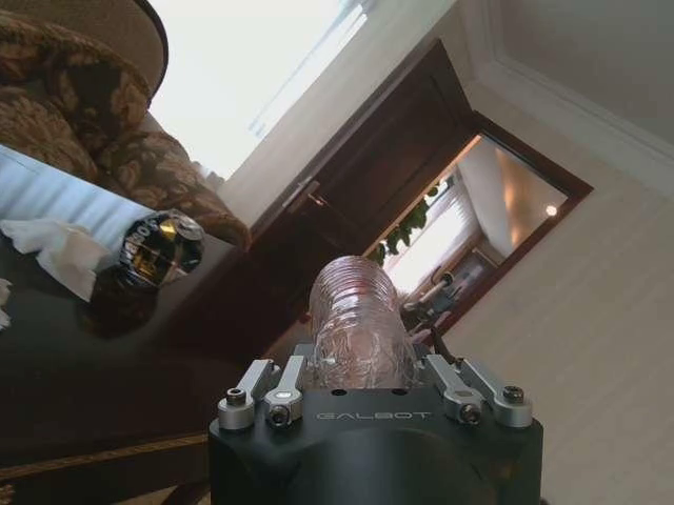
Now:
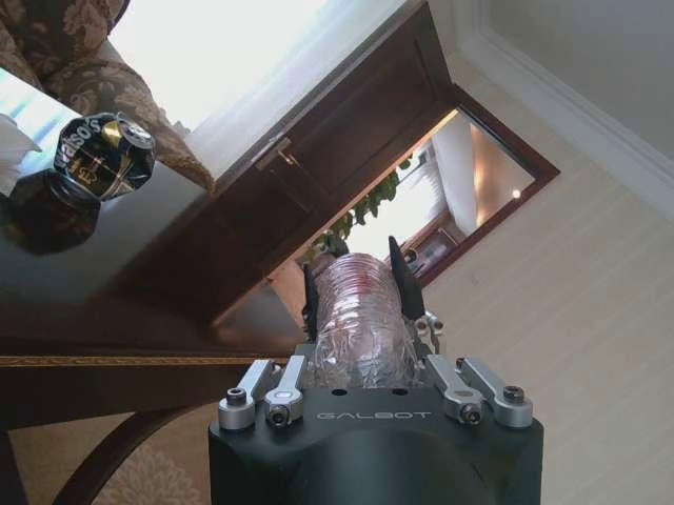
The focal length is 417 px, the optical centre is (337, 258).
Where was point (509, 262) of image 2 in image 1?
[549, 284]
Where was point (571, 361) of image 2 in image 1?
[627, 384]
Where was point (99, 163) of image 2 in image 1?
[157, 255]
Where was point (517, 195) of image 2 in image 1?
[553, 212]
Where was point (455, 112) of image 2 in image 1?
[478, 137]
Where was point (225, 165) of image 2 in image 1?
[259, 211]
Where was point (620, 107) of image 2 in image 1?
[650, 118]
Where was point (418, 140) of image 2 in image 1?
[444, 168]
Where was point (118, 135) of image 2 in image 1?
[173, 231]
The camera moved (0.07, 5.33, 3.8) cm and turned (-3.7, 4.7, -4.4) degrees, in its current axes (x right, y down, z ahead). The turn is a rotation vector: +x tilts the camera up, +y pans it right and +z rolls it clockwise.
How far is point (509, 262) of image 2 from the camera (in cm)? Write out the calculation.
Same point in image 1: (549, 284)
Lens distortion: small
Without the rotation = (549, 284) rotated by (3.7, -4.7, 4.4) degrees = (506, 271)
Disparity in y = 271 - 262 = 9 px, too small to triangulate
Depth by eye ~ 232.7 cm
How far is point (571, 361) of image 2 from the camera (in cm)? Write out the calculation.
Same point in image 1: (627, 384)
Lens distortion: small
Without the rotation = (627, 384) rotated by (3.7, -4.7, 4.4) degrees = (566, 369)
Disparity in y = 369 - 361 = 8 px, too small to triangulate
Depth by eye ~ 210.1 cm
